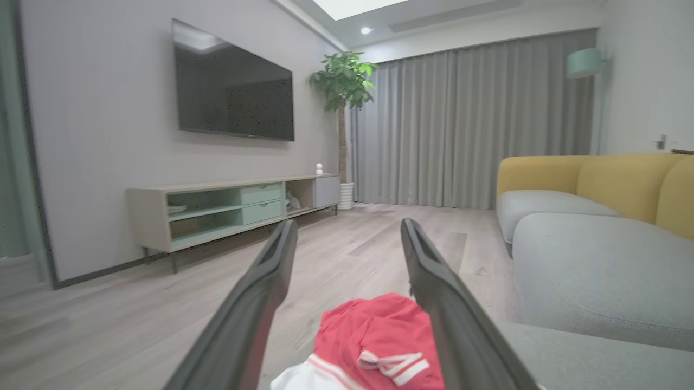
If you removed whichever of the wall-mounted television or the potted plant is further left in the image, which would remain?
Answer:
The potted plant
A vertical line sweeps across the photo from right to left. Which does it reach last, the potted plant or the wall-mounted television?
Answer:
The wall-mounted television
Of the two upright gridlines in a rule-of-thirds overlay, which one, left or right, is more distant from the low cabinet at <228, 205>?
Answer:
Right
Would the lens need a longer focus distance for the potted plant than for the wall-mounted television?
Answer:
Yes
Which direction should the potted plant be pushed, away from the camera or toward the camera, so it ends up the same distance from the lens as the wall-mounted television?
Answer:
Toward the camera
